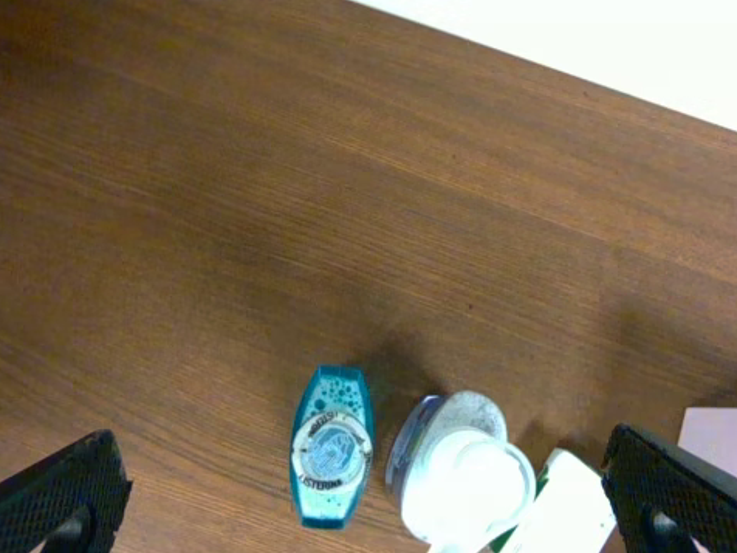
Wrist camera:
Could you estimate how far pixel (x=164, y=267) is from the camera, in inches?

15.1

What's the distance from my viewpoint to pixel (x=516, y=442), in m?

0.371

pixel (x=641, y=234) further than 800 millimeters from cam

no

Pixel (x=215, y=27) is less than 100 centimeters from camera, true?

yes

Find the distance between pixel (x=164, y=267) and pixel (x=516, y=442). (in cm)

29.5

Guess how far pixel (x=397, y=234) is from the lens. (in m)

0.405

